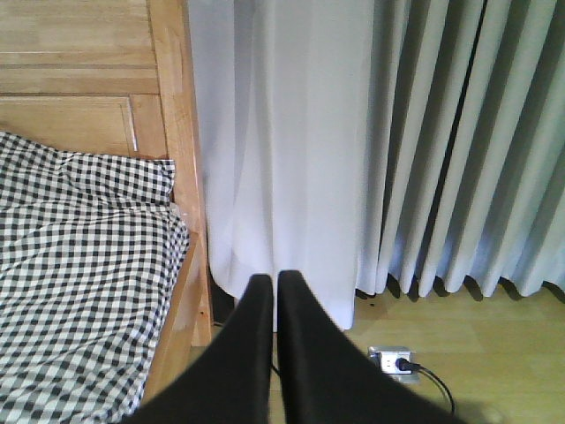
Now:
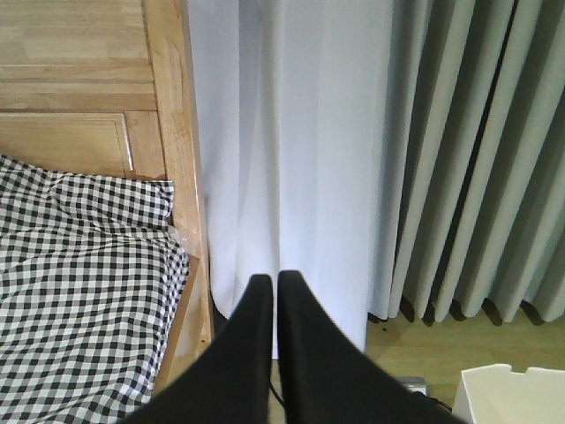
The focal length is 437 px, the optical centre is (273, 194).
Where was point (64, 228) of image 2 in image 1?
[75, 201]
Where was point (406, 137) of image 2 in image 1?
[389, 121]
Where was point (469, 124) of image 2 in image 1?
[447, 108]
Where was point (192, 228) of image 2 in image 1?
[192, 205]
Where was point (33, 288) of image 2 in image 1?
[49, 251]
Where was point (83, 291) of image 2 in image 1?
[94, 254]
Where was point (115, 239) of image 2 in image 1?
[121, 211]
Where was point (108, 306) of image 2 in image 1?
[117, 266]
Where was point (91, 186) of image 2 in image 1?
[99, 164]
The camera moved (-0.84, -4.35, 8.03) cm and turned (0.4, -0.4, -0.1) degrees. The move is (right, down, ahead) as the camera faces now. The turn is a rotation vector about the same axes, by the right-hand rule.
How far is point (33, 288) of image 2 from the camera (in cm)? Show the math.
Match in image 1: (49, 251)
Lens distortion: small
Corrected for the turn = (49, 251) rotated by (-0.4, 0.4, 0.1) degrees = (53, 254)
Shift in y = 254 - 288 = -34 px
Pixels from centre = 254 - 194 = 60 px
Depth = (focal length * move down - pixels from centre * move ahead) / shift = (437 * (-4.35) - 60 * 8.03) / (-34) = (-1900.95 - 481.8) / (-34) = -2382.75 / (-34) = 70.1 cm
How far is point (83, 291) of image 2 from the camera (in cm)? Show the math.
Match in image 1: (94, 254)
Lens distortion: small
Corrected for the turn = (94, 254) rotated by (-0.4, 0.4, 0.1) degrees = (97, 257)
Shift in y = 257 - 291 = -34 px
Pixels from centre = 257 - 194 = 63 px
Depth = (focal length * move down - pixels from centre * move ahead) / shift = (437 * (-4.35) - 63 * 8.03) / (-34) = (-1900.95 - 505.89) / (-34) = -2406.84 / (-34) = 70.8 cm
